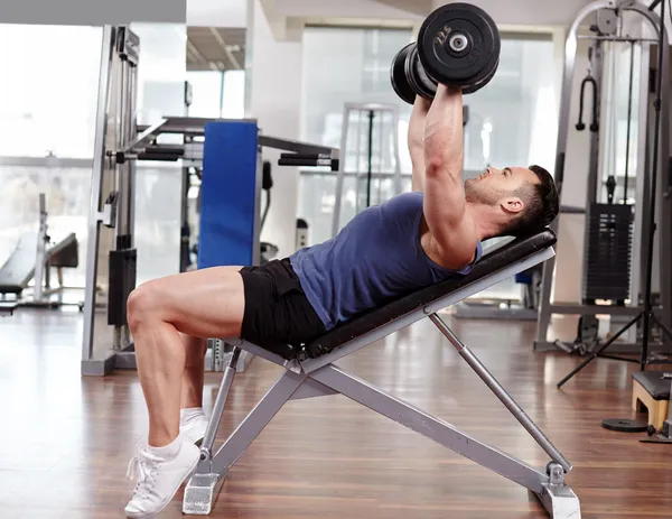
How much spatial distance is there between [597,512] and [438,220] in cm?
88

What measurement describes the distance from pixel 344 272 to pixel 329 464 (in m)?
0.73

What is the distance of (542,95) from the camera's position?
7227 millimetres

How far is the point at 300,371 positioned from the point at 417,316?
30 centimetres

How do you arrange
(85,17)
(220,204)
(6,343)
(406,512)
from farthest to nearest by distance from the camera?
(85,17), (6,343), (220,204), (406,512)

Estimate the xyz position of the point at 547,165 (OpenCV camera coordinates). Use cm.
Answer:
(174, -78, 724)

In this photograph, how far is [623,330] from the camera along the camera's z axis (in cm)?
366

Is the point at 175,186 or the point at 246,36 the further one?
the point at 175,186

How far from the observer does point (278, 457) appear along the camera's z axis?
251cm

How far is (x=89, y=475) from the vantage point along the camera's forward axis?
229 cm

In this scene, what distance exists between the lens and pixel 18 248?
19.6 feet

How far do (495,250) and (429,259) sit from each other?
7.4 inches

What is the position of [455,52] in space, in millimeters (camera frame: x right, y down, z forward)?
(225, -391, 1653)

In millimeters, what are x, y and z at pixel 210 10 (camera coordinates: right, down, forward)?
(-717, -1414, 4988)

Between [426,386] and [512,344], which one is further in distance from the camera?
[512,344]

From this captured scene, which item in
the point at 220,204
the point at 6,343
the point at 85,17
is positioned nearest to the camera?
the point at 220,204

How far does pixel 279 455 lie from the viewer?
8.31 feet

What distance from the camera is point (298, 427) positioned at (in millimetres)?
2871

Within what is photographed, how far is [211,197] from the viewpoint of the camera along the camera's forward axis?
3.47 m

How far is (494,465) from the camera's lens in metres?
2.09

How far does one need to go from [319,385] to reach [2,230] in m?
5.15

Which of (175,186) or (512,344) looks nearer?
(512,344)

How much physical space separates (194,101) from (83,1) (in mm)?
2079
